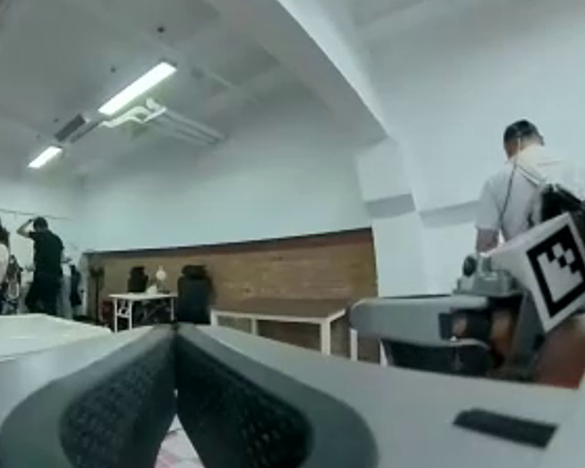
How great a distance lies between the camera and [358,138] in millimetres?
2910

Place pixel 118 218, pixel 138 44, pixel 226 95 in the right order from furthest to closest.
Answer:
pixel 118 218 → pixel 226 95 → pixel 138 44

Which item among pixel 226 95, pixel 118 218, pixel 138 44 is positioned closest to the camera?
pixel 138 44

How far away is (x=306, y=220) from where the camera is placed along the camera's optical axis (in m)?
3.485

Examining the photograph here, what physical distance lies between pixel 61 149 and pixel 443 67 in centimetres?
479.8

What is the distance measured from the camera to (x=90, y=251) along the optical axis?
5.393 metres

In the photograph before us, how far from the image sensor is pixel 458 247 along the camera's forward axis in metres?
2.844

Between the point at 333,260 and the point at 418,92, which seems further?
the point at 333,260

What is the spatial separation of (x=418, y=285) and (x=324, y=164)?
1465 millimetres

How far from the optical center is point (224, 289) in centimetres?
401.4

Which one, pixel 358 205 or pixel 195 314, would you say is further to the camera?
pixel 195 314

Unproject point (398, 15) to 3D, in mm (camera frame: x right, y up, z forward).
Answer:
(1124, 1941, 2651)

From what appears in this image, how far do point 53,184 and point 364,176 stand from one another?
18.644ft

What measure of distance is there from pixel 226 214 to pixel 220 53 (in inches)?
76.50

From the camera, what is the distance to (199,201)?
414.1cm

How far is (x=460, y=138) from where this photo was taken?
2.745m

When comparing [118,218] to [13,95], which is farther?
[118,218]

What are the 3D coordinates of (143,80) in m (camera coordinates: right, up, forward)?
(-1.319, 1.434, 2.465)

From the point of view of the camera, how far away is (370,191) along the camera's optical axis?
292.7cm

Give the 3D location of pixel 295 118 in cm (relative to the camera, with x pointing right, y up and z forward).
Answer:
(8.2, 129.2, 350.0)

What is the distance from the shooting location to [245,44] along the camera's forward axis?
2.842 metres

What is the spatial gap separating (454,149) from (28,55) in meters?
4.448

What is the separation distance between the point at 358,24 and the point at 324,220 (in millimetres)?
1953
